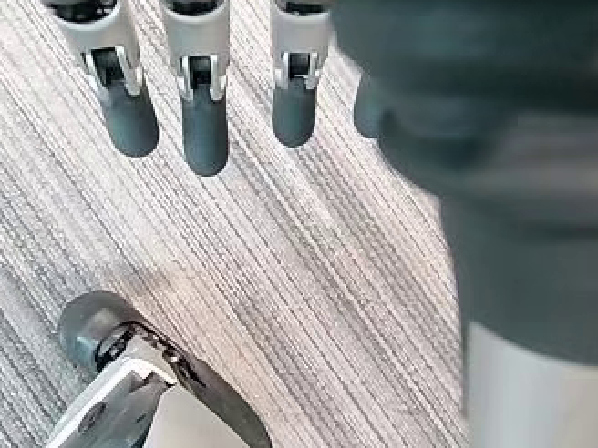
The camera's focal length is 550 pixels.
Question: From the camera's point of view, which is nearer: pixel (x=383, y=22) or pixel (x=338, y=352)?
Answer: Pixel (x=383, y=22)

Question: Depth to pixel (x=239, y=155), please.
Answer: Approximately 502 mm

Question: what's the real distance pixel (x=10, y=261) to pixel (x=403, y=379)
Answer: Approximately 359 mm

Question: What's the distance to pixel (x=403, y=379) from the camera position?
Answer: Approximately 504 mm

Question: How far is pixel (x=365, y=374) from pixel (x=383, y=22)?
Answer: Approximately 468 mm

